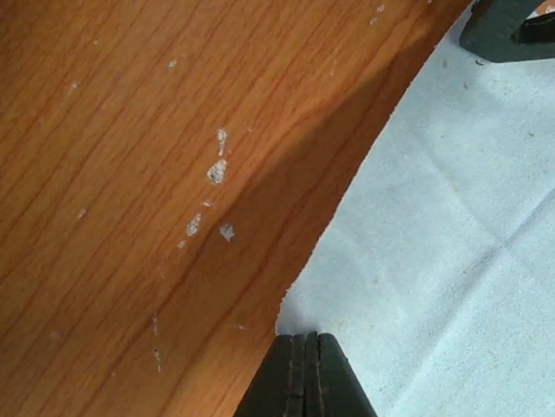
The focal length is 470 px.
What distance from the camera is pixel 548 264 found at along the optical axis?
0.136 m

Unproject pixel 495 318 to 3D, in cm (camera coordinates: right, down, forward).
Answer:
(6.4, 3.2, 13.4)

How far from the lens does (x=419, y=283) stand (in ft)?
0.434

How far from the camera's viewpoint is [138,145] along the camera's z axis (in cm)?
12.7

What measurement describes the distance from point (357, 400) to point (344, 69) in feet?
0.309

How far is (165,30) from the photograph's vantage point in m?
0.127

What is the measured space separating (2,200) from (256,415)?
9.6cm

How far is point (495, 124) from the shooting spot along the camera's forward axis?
133 millimetres

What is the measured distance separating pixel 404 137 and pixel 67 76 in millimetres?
95

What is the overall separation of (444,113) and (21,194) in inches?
4.67

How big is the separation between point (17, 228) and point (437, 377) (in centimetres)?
12.3

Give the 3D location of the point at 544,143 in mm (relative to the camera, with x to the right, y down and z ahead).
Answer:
(80, -20, 135)

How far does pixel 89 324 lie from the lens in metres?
0.125

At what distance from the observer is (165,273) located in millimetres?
127

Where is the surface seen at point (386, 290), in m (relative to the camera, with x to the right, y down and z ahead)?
(0.031, 0.023, 0.132)

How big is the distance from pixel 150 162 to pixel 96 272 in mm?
33

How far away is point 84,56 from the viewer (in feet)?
0.412

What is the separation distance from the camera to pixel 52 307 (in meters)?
0.125
